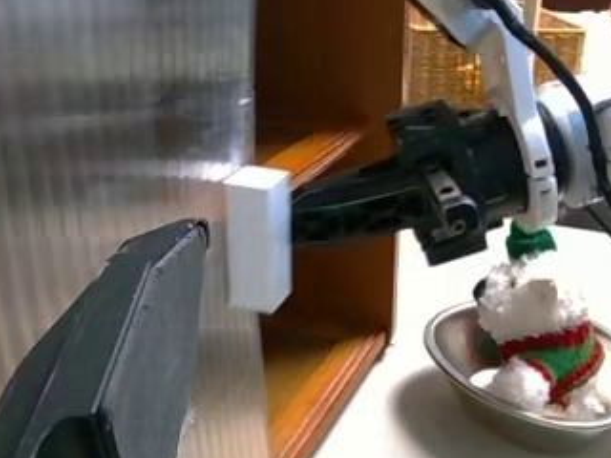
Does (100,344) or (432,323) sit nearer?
(100,344)

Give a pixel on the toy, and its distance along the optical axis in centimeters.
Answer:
(537, 329), 42.6 centimeters

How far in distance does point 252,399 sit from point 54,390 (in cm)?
27.9

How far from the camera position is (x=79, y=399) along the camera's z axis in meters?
0.072

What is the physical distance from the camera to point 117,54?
228 millimetres

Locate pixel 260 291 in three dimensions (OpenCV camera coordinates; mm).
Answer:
(-17, 24, 301)

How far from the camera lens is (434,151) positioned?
33.4 centimetres

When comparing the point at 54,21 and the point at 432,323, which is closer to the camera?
the point at 54,21

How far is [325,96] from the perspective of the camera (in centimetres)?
47.1

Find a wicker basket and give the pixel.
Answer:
[459, 54]

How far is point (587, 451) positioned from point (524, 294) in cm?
9.5

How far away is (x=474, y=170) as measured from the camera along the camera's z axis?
330 mm

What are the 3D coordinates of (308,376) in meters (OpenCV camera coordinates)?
(0.003, 0.093, 0.482)

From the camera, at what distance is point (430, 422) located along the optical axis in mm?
454

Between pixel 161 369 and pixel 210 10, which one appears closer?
pixel 161 369

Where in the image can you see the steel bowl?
(459, 357)

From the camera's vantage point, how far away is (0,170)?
197 mm

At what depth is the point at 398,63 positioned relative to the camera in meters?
0.442

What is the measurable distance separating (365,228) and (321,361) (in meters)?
0.177

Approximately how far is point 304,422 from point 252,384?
103 mm
